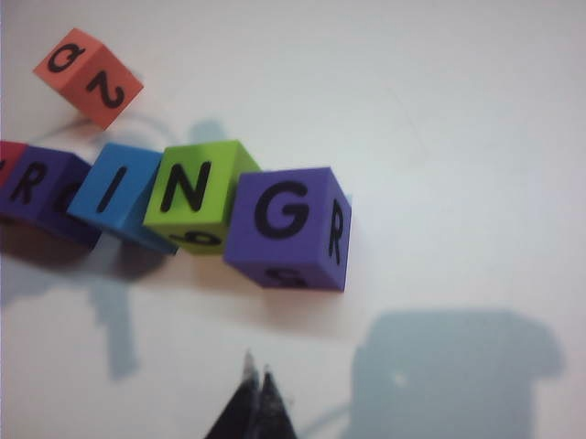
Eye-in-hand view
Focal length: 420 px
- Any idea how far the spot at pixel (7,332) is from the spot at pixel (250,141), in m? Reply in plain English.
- Measured point to point, the spot at pixel (7,332) and the spot at pixel (250,141) are 0.22 metres apart.
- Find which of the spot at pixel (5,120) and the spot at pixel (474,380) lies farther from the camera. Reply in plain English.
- Seen from the camera, of the spot at pixel (5,120) and the spot at pixel (474,380) the further one is the spot at pixel (5,120).
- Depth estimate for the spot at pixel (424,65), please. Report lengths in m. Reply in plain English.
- Looking through the camera, the spot at pixel (424,65) is about 0.28 metres away.
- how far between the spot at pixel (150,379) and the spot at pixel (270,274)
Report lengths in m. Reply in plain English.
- As the crow flies, the spot at pixel (150,379) to the spot at pixel (270,274) is 0.10 metres.
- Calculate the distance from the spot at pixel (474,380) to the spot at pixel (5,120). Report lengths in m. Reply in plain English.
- The distance from the spot at pixel (474,380) to the spot at pixel (5,120) is 0.47 metres.
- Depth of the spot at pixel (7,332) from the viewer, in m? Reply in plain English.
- The spot at pixel (7,332) has a depth from the camera of 0.30 metres.
